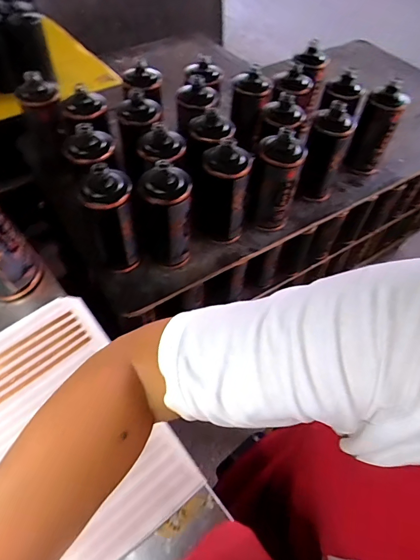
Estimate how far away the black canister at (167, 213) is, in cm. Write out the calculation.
Edges: (164, 160), (160, 264)
True size ≈ 17.1 cm
Size in pixels = √((164 − 160)² + (264 − 160)²) = 104 px
Focal length ≈ 380 px
Depth = focal length × true size / size in pixels = 380 × 17.1 / 104 = 62.5 cm
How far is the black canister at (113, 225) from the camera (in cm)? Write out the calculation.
Edges: (102, 164), (113, 270)
True size ≈ 17.3 cm
Size in pixels = √((113 − 102)² + (270 − 164)²) = 107 px
Depth = focal length × true size / size in pixels = 380 × 17.3 / 107 = 61.4 cm
